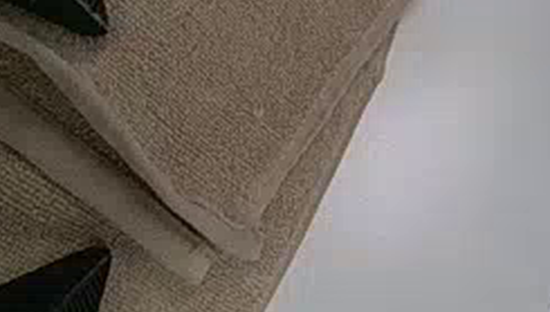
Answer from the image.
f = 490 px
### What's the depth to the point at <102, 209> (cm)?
About 18.4 cm

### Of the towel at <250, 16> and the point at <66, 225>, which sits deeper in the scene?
The towel at <250, 16>

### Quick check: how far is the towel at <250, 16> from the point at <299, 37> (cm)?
About 2.7 cm

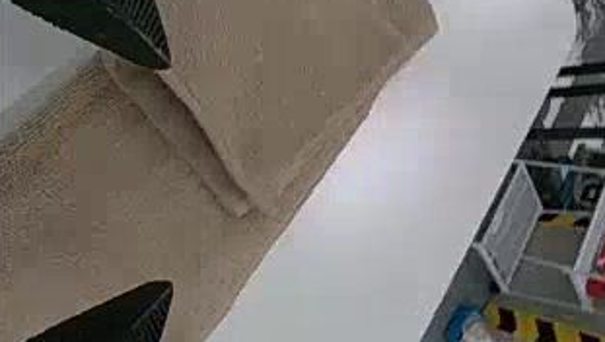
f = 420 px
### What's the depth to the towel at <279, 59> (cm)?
About 30.2 cm

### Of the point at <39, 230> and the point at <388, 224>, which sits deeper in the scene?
The point at <388, 224>

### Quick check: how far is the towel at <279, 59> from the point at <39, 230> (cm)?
About 17.8 cm

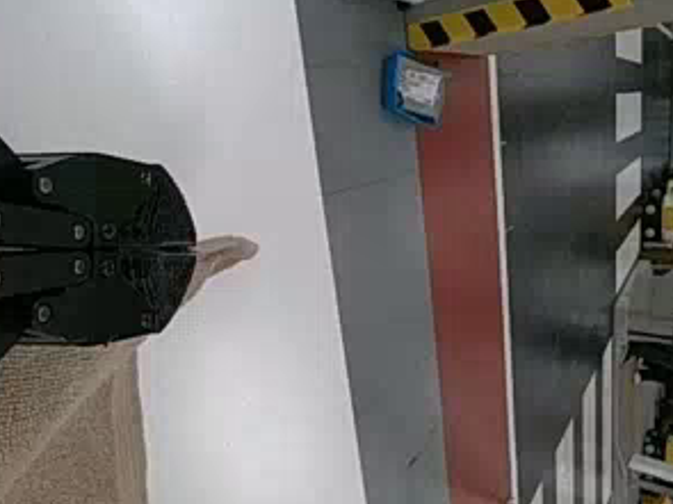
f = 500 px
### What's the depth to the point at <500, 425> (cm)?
About 301.9 cm

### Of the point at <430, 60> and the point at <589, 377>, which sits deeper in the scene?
The point at <589, 377>

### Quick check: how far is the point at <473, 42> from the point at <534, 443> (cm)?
About 290.9 cm

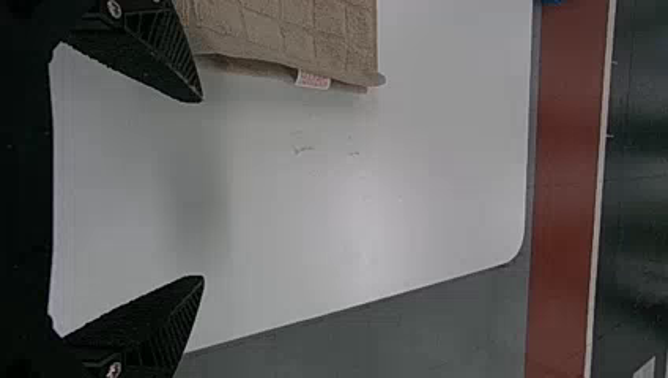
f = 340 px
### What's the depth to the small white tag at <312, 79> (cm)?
About 26.1 cm

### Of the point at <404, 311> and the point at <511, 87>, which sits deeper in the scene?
The point at <404, 311>

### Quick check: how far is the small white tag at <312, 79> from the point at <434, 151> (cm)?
About 15.3 cm

